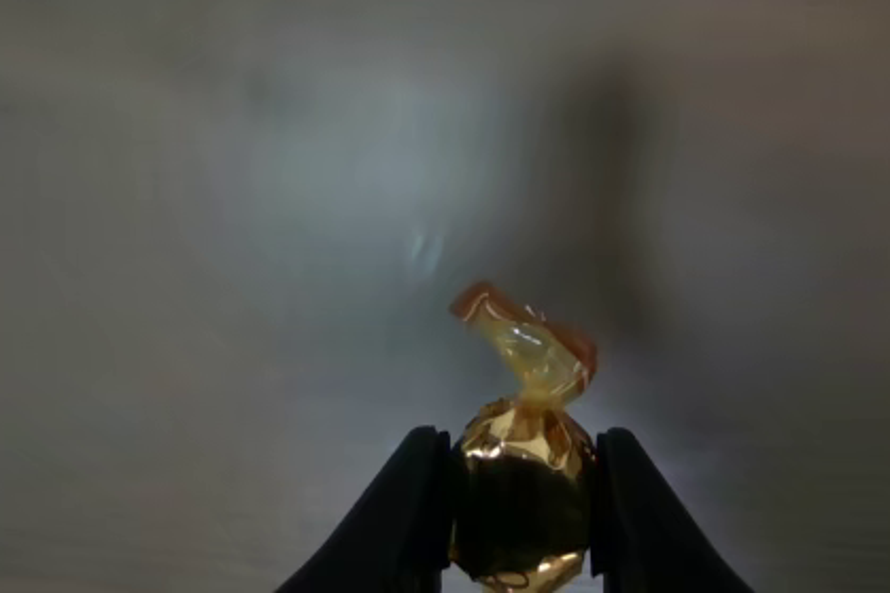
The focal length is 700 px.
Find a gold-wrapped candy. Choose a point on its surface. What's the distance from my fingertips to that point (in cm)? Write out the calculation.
Where the fingertips would meet: pixel (546, 431), depth ≈ 9.9 cm
Gold-wrapped candy: pixel (527, 453), depth ≈ 8.3 cm
Forward = object depth − fingertip depth = 8.3 − 9.9 = -1.6 cm
Right of the fingertips ≈ -0.2 cm
Down from the fingertips ≈ -0.2 cm
Distance = √(forward² + right² + down²) = √((-1.6)² + (-0.2)² + (-0.2)²) = 1.6 cm
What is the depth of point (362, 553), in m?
0.061
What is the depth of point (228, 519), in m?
0.193
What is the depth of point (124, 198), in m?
0.192
